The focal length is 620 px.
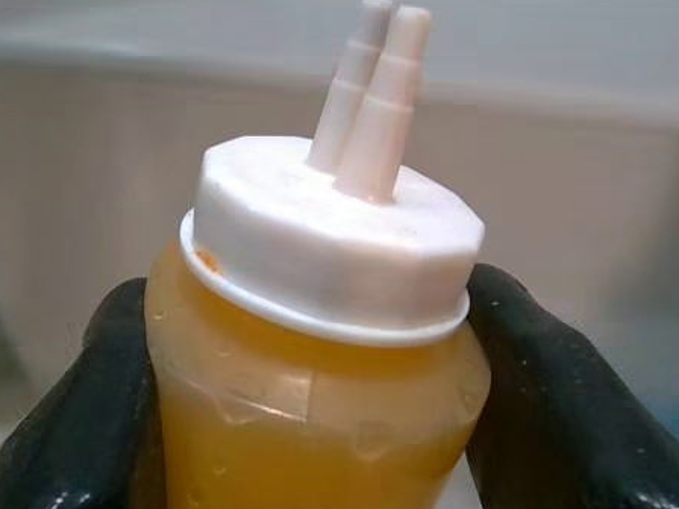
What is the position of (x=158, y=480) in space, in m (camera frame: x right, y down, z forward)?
(-0.019, 0.024, 0.063)

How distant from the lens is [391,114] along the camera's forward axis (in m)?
0.063

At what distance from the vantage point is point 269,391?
0.061 m

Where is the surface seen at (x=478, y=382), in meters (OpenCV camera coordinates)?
(0.016, 0.015, 0.073)

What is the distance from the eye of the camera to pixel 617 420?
0.063 metres

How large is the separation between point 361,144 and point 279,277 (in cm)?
1.6

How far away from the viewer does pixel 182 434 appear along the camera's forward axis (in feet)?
0.209

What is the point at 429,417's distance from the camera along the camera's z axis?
0.066 metres

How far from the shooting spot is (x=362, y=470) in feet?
0.208

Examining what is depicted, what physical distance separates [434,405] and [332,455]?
0.013 meters

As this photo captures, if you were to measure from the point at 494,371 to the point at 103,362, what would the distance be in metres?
0.046

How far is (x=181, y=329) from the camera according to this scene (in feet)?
0.214

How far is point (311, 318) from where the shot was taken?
61 mm

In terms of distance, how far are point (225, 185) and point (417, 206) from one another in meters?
0.021

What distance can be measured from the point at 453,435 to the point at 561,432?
0.011 metres

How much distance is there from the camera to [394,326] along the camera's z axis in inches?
2.52

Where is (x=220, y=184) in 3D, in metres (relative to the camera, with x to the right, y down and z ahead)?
(-0.013, -0.007, 0.064)
